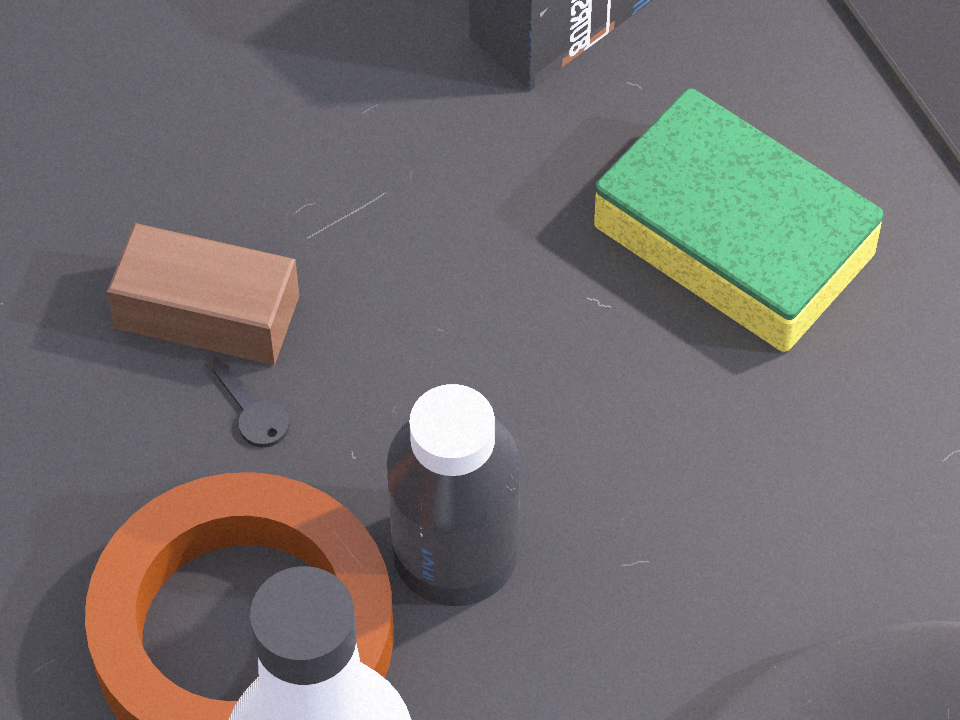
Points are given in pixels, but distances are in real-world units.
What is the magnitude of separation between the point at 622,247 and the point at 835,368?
101mm

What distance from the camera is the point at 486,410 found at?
1014 millimetres

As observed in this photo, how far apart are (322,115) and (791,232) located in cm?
20.8

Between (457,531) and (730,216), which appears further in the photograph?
(730,216)

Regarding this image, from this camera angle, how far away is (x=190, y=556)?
1092mm

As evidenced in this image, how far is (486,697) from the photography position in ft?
3.494

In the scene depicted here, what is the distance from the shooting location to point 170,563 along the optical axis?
1.084m

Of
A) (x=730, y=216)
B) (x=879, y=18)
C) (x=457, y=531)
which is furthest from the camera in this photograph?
(x=879, y=18)

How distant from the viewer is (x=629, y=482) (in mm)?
1112

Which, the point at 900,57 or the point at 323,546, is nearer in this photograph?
the point at 323,546

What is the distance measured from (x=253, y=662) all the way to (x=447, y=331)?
16.2cm

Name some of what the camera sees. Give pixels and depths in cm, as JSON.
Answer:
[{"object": "sponge", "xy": [737, 218], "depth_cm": 113.8}, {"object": "block", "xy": [204, 293], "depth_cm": 112.2}]

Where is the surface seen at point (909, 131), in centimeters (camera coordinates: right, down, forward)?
(17.9, -9.5, 119.7)

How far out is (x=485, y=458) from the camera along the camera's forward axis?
3.334 ft

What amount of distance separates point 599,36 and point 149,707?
1.188 feet

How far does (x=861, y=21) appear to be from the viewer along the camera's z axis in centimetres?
121.7

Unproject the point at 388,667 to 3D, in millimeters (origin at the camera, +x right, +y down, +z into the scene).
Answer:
(-34, 115, 1071)

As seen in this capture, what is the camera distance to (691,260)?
3.730 ft
